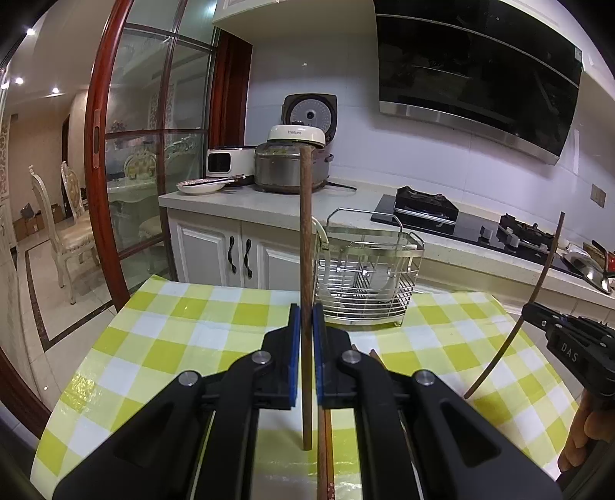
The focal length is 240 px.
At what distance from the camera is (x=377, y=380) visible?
0.06 meters

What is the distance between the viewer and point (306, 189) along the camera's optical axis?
110 mm

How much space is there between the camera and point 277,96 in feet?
3.38

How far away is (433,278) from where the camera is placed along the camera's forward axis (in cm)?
52.6

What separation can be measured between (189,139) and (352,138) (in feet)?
2.65

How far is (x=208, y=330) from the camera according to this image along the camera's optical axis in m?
0.33

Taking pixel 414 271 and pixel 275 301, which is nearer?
pixel 414 271

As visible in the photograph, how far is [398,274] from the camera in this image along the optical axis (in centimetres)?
31.1

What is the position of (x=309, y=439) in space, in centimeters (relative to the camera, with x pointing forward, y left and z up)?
(15.0, -0.2, -15.2)

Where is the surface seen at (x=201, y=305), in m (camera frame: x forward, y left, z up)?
(0.381, 0.185, -0.091)

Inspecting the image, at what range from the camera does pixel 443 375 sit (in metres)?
0.27

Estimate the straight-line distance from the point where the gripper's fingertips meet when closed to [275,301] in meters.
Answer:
0.29

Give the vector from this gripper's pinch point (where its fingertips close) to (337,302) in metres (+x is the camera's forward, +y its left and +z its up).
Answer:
(0.209, -0.045, -0.037)

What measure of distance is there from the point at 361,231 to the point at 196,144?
109.8cm

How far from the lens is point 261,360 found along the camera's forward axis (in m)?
0.07

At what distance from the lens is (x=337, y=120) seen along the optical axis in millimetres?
981

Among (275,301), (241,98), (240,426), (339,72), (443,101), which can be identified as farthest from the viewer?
(241,98)

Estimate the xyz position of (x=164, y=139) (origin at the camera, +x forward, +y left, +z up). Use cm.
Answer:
(85.0, 64.8, 51.8)

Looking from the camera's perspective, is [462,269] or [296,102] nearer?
[462,269]

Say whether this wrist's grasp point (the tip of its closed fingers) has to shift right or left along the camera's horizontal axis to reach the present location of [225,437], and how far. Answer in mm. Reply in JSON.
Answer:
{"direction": "left", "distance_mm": 18}

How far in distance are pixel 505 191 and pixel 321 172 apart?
87.4 centimetres

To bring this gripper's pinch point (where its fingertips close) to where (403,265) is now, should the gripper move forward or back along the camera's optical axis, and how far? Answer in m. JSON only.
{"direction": "forward", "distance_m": 0.174}

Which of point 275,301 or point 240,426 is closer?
point 240,426

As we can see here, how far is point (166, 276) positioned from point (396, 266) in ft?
3.77

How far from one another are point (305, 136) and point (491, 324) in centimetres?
78.5

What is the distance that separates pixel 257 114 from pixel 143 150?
632 mm

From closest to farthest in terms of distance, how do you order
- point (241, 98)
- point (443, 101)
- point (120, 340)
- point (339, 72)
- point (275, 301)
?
point (120, 340) → point (275, 301) → point (443, 101) → point (339, 72) → point (241, 98)
